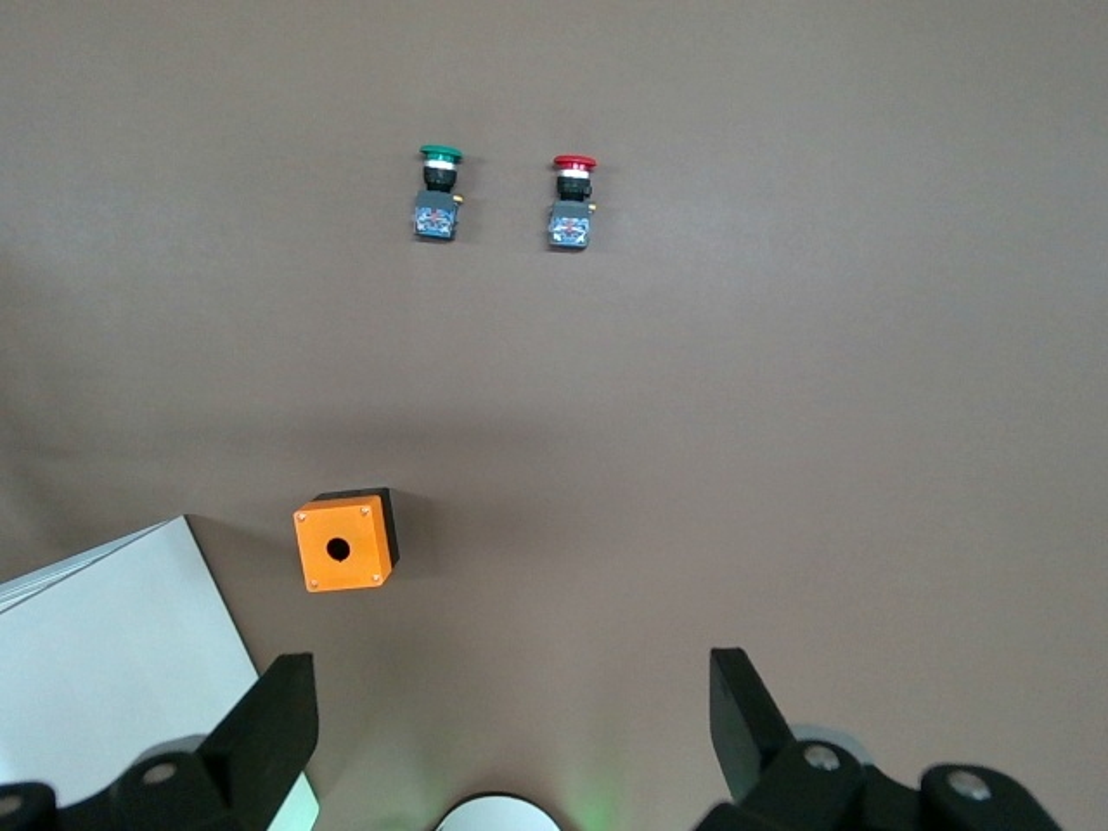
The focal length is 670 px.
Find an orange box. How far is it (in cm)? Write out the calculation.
Location: (343, 528)
Edges: (301, 547), (393, 534)
Apparent size = sqrt((393 - 301)^2 + (547 - 534)^2) = 93 px
Actual size ≈ 8.3 cm
Depth = focal length * actual size / apparent size = 670 * 8.3 / 93 = 59.8 cm
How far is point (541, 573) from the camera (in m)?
0.68
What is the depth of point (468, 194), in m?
0.62
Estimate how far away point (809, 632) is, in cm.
67.8
